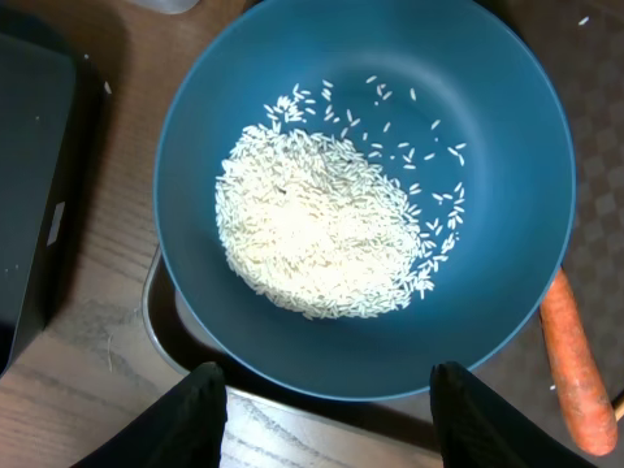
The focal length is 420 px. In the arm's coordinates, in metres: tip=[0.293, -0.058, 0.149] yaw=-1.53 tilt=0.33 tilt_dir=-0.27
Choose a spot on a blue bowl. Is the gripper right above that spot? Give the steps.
Blue bowl: pixel (437, 47)
Where the gripper would land: (300, 259)
Offset right in the picture ~ 0.069 m
Offset up in the picture ~ 0.112 m
Picture right, in the arm's axes = (cos(yaw), sin(yaw)) = (cos(-1.53), sin(-1.53)) = (0.041, -0.999)
Picture up, in the arm's axes = (-sin(yaw), cos(yaw)) = (0.999, 0.041)
Move = offset right * picture right + offset up * picture up = 0.069 * (0.041, -0.999) + 0.112 * (0.999, 0.041) = (0.115, -0.064) m
Target = tip + move = (0.293, -0.058) + (0.115, -0.064) = (0.408, -0.122) m
Distance to move = sqrt(0.115**2 + (-0.064)**2) = 0.132 m
Lined up (within 0.02 m)? 0.132 >= 0.02, so no
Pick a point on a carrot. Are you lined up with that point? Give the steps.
Carrot: pixel (581, 391)
Where the gripper would land: (300, 259)
Offset right in the picture ~ 0.167 m
Offset up in the picture ~ -0.080 m
Picture right, in the arm's axes = (cos(yaw), sin(yaw)) = (cos(-1.53), sin(-1.53)) = (0.041, -0.999)
Picture up, in the arm's axes = (-sin(yaw), cos(yaw)) = (0.999, 0.041)
Move = offset right * picture right + offset up * picture up = 0.167 * (0.041, -0.999) + (-0.080) * (0.999, 0.041) = (-0.073, -0.170) m
Target = tip + move = (0.293, -0.058) + (-0.073, -0.170) = (0.220, -0.228) m
Distance to move = sqrt((-0.073)**2 + (-0.170)**2) = 0.185 m
Lined up (within 0.02 m)? 0.185 >= 0.02, so no
